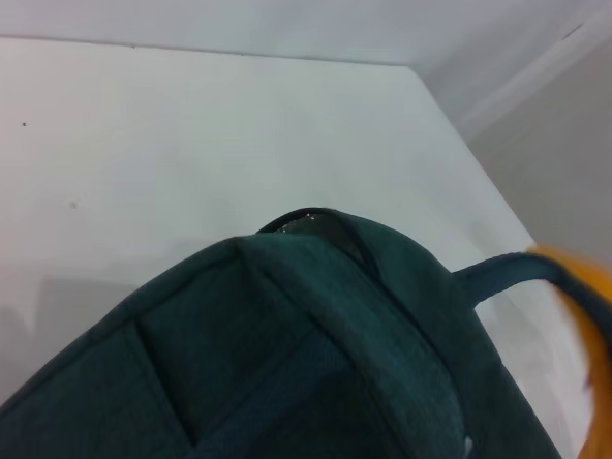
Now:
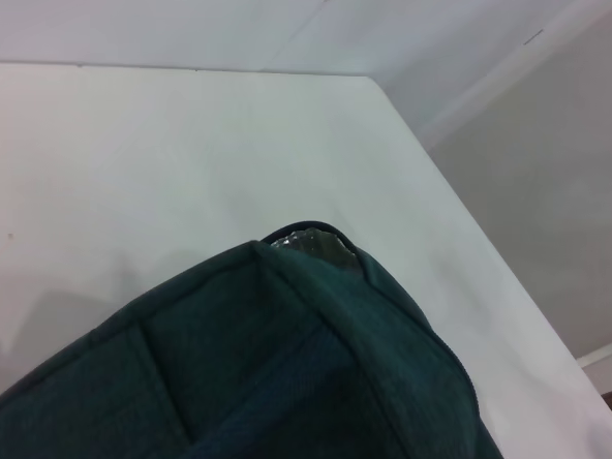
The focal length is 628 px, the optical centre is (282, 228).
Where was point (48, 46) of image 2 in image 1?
[104, 25]
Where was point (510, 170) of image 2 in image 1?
[545, 166]
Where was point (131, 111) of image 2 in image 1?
[181, 91]
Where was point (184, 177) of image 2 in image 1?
[231, 157]
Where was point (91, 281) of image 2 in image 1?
[146, 252]
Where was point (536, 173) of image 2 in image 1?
[571, 170]
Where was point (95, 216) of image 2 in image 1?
[149, 190]
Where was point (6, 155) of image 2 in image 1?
[66, 129]
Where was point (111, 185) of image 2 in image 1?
[162, 162]
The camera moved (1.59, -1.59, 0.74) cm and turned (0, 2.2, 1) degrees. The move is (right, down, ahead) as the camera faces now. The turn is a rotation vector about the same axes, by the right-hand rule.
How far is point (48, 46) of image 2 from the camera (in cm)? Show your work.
Match in image 1: (104, 25)
Lens distortion: small
Without the rotation = (104, 25) rotated by (0, -2.2, -1) degrees = (74, 26)
Disparity in x = 74 − 48 = 26 px
Pixels from centre = 74 − 282 = -208 px
Depth = (focal length × move right − pixels from centre × move ahead) / disparity = (628 × 1.59 − (-208) × 0.74) / 26 = (998.52 − (-153.92)) / 26 = 1152.44 / 26 = 44.3 cm
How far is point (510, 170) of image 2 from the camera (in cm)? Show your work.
Match in image 1: (545, 166)
Lens distortion: small
Without the rotation = (545, 166) rotated by (0, -2.2, -1) degrees = (516, 163)
Disparity in y = 163 − 170 = -7 px, too small to triangulate
Depth by eye ≈ 149.1 cm
